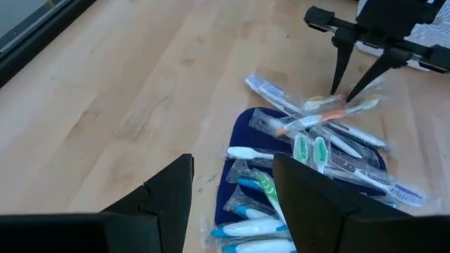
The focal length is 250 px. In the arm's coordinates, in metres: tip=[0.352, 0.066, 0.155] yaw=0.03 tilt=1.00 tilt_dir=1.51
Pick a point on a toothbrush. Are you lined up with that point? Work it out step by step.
Toothbrush: pixel (264, 226)
Where the gripper would land if it went straight down: (199, 236)
Offset right in the picture ≈ 0.060 m
Offset up in the picture ≈ 0.007 m
Picture right, in the arm's axes = (cos(yaw), sin(yaw)) = (cos(0.03), sin(0.03)) = (1.000, 0.030)
Picture up, in the arm's axes = (-sin(yaw), cos(yaw)) = (-0.030, 1.000)
Move = offset right * picture right + offset up * picture up = 0.060 * (1.000, 0.030) + 0.007 * (-0.030, 1.000) = (0.060, 0.009) m
Goal = tip + move = (0.352, 0.066) + (0.060, 0.009) = (0.412, 0.075) m
Distance to move = sqrt(0.060^2 + 0.009^2) = 0.061 m
Lined up (within 0.02 m)? 0.061 >= 0.02, so no
